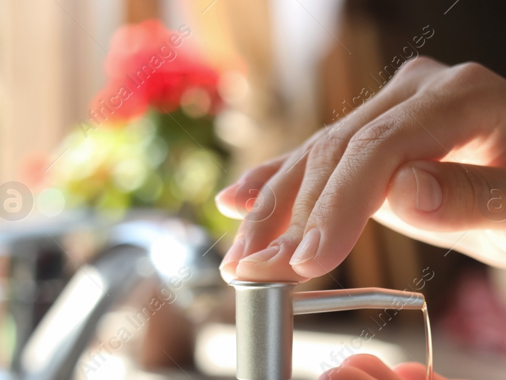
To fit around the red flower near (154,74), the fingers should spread 7.9 centimetres.
